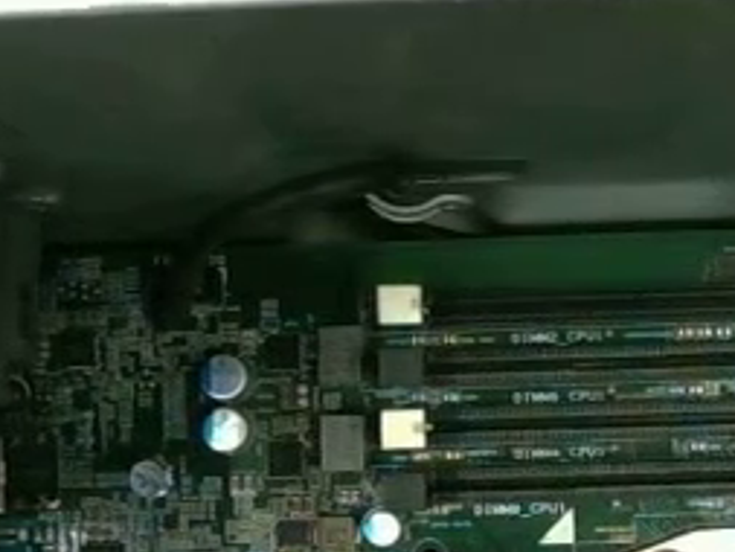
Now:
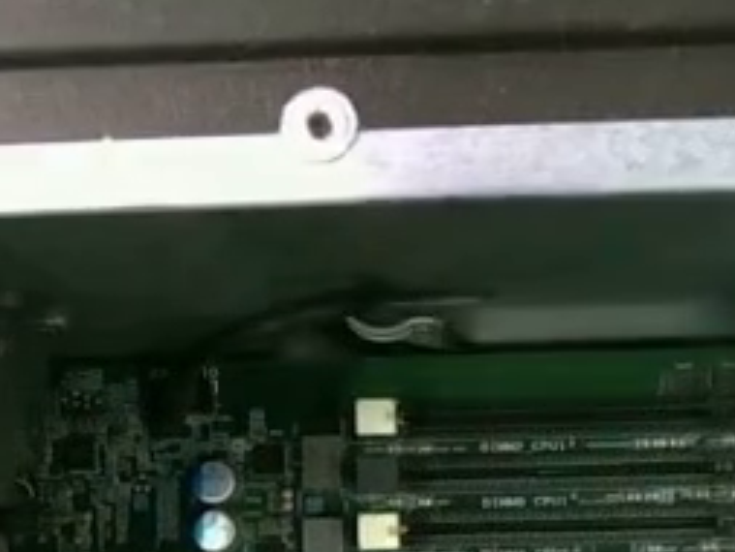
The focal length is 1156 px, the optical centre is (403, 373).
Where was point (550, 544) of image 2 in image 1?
[586, 442]
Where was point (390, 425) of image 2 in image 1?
[415, 314]
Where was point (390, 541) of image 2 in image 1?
[415, 440]
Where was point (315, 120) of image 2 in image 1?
out of view
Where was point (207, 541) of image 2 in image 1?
[218, 441]
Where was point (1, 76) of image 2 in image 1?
out of view
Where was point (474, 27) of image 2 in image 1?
out of view
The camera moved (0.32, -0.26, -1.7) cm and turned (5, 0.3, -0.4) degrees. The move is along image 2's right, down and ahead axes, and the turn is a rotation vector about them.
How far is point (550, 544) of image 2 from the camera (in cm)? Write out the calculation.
In image 1: (586, 442)
Lens distortion: small
With the camera's turn undone = (586, 442) rotated by (-5, -0.3, 0.4) degrees = (581, 545)
Disparity in x = 581 - 550 = 31 px
Pixels from centre = 581 - 403 = 178 px
Depth = (focal length × move right - pixels from centre × move ahead) / disparity = (1156 × 0.32 - 178 × (-1.7)) / 31 = (369.92 - (-302.6)) / 31 = 672.52 / 31 = 21.7 cm
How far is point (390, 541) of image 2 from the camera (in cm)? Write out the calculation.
In image 1: (415, 440)
Lens distortion: small
With the camera's turn undone = (415, 440) rotated by (-5, -0.3, 0.4) degrees = (408, 542)
Disparity in x = 408 - 390 = 18 px
Pixels from centre = 408 - 403 = 5 px
Depth = (focal length × move right - pixels from centre × move ahead) / disparity = (1156 × 0.32 - 5 × (-1.7)) / 18 = (369.92 - (-8.5)) / 18 = 378.42 / 18 = 21.0 cm
